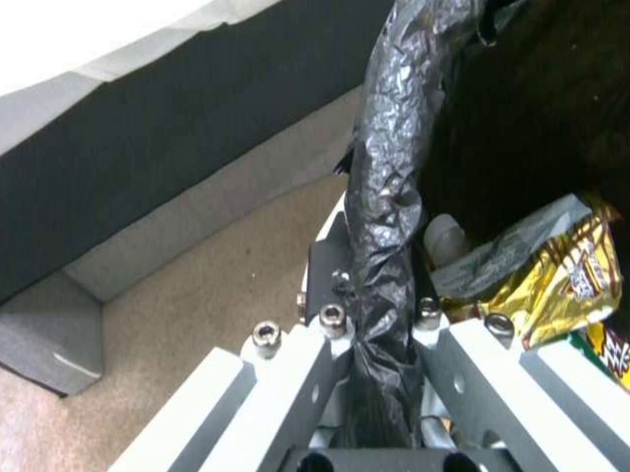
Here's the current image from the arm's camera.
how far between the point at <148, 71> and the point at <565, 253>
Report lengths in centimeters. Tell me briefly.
The distance is about 31.5 centimeters.
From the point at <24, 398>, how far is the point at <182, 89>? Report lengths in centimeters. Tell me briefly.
Around 54.3 centimeters.
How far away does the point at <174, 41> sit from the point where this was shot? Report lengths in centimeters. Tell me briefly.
It's about 25.6 centimeters away.
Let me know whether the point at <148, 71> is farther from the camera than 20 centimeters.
Yep.
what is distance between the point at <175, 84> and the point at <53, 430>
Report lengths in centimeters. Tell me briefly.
Somewhere around 50.3 centimeters.
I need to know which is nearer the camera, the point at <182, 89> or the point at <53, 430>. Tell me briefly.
The point at <182, 89> is nearer.
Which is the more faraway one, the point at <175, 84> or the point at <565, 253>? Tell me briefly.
The point at <175, 84> sits farther back.
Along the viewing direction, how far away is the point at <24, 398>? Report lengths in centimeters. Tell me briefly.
It's roughly 53.9 centimeters from the lens.
